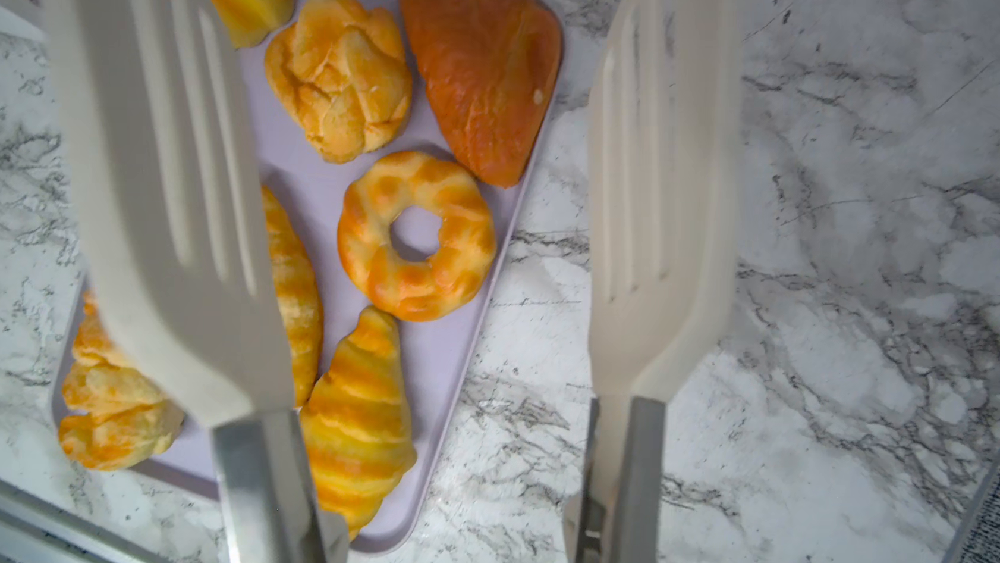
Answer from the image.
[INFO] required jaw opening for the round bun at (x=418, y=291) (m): 0.099
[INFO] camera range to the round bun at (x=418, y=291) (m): 0.261
